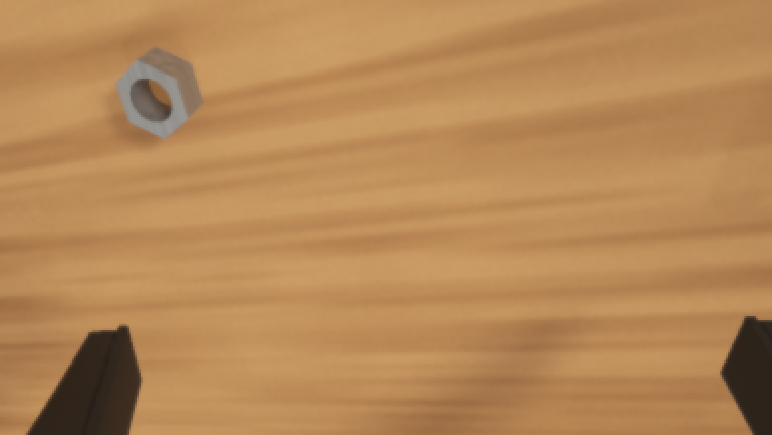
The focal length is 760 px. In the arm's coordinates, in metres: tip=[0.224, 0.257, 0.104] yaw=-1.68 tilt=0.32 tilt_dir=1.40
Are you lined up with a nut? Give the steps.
Nut: at (147, 101)
Going straight down, the gripper lands at: (474, 217)
Error right in the picture ≈ -0.046 m
Error up in the picture ≈ 0.011 m
Picture right, in the arm's axes = (cos(yaw), sin(yaw)) = (cos(-1.68), sin(-1.68)) = (-0.109, -0.994)
Picture up, in the arm's axes = (-sin(yaw), cos(yaw)) = (0.994, -0.109)
Move = error right × picture right + error up × picture up = -0.046 × (-0.109, -0.994) + 0.011 × (0.994, -0.109) = (0.016, 0.045) m
New position = tip + move = (0.224, 0.257) + (0.016, 0.045) = (0.240, 0.302) m
Length of the move = √(0.016² + 0.045²) = 0.048 m
Lined up (within 0.02 m)? 0.048 ≥ 0.02, so no
